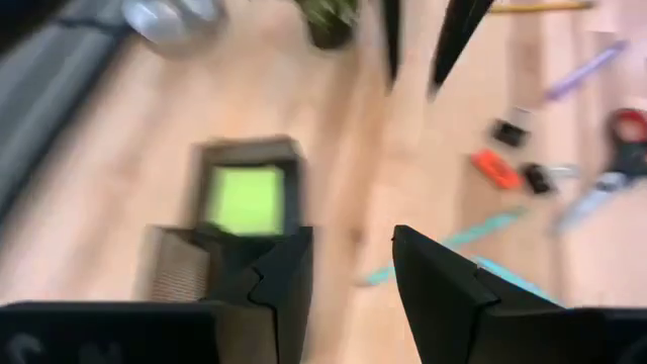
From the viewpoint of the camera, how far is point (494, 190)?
1.128 feet

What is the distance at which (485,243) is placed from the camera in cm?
32.1

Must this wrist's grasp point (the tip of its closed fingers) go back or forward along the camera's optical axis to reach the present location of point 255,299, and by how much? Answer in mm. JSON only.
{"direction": "back", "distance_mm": 49}

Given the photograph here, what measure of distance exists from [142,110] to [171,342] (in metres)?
0.468

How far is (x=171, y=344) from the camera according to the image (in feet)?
0.116

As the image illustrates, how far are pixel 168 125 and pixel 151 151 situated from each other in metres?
0.039

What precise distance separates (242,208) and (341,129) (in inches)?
5.78

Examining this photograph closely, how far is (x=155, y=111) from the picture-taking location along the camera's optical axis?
427 millimetres

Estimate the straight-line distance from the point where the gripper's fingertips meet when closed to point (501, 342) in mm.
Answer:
61

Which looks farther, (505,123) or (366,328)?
(505,123)

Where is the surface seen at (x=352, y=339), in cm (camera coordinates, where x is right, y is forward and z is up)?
(2.4, 29.5, -13.9)

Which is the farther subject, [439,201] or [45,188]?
[45,188]

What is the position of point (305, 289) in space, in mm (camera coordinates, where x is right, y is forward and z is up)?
(-5, 87, -28)

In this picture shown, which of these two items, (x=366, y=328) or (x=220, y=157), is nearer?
(x=366, y=328)

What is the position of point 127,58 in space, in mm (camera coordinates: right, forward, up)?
(-289, 474, 186)

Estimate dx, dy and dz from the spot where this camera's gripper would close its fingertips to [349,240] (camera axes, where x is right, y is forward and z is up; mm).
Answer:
(14, 225, -37)

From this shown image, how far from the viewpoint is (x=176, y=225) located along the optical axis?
35.6 centimetres

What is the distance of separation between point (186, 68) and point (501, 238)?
448mm

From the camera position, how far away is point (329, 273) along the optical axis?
12.67 inches

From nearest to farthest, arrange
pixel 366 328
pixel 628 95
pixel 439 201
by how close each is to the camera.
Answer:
1. pixel 366 328
2. pixel 439 201
3. pixel 628 95

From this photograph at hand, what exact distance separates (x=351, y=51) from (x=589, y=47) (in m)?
0.306

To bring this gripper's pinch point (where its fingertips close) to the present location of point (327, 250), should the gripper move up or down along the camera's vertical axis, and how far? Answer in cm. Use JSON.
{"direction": "down", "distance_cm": 4.7}

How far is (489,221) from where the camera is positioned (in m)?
0.329

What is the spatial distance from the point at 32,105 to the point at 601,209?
69.1 centimetres

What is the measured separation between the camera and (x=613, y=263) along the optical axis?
0.997ft

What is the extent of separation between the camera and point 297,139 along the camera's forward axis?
391mm

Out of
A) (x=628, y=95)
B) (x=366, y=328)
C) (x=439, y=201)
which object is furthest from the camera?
(x=628, y=95)
